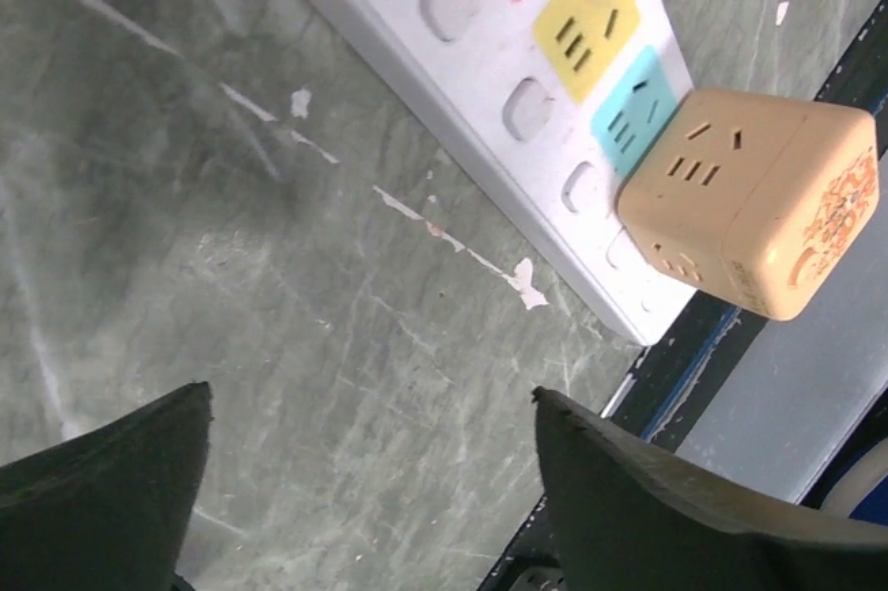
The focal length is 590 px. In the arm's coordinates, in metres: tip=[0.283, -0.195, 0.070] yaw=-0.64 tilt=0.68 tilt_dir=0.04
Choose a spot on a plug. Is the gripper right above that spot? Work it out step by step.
Plug: pixel (745, 207)
Spot straight below the gripper: (278, 307)
Offset right in the picture ~ 0.125 m
Offset up in the picture ~ 0.035 m
Picture right, in the arm's axes = (cos(yaw), sin(yaw)) = (cos(-0.64), sin(-0.64)) = (0.802, -0.597)
Picture up, in the arm's axes = (-sin(yaw), cos(yaw)) = (0.597, 0.802)
Move = offset right * picture right + offset up * picture up = 0.125 * (0.802, -0.597) + 0.035 * (0.597, 0.802) = (0.121, -0.047) m
Target = tip + move = (0.283, -0.195) + (0.121, -0.047) = (0.404, -0.242) m
Length of the move = sqrt(0.121**2 + (-0.047)**2) = 0.130 m
Lined up (within 0.02 m)? 0.130 >= 0.02, so no
